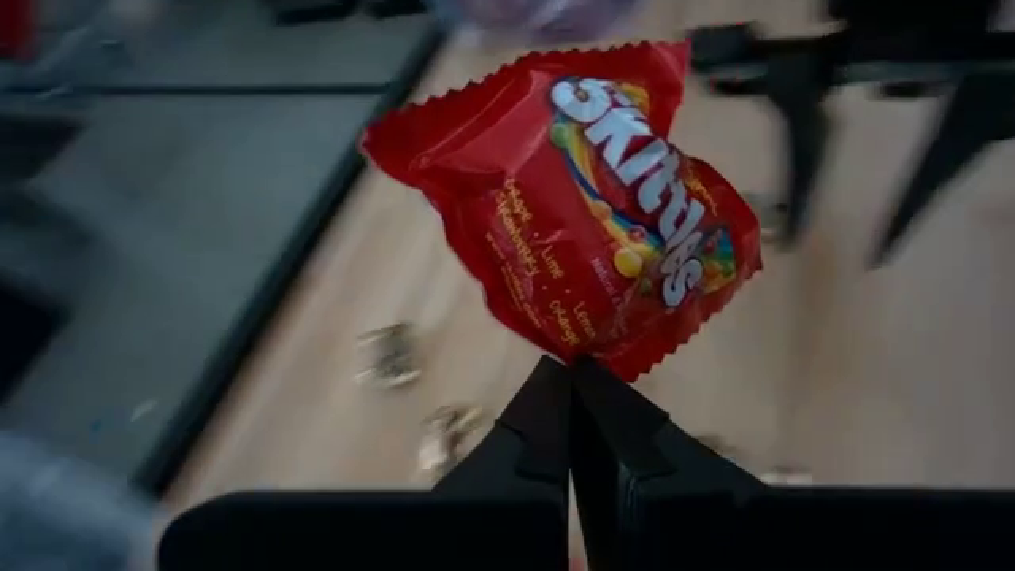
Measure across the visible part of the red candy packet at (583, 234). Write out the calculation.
True size ~ 7.0 cm
Opposite edges: (511, 64), (642, 371)
Apparent size = sqrt((642 - 511)**2 + (371 - 64)**2) = 334 px
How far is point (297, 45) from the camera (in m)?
2.676
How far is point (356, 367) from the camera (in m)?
0.387
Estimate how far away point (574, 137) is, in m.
0.096
